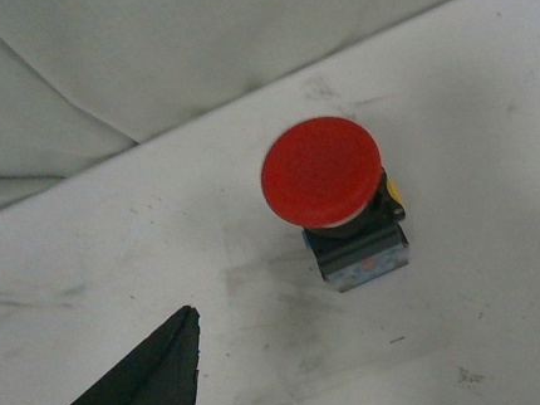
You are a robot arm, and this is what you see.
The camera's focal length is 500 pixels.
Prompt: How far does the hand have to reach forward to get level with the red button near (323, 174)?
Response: about 61mm

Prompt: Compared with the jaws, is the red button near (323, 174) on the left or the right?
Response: left

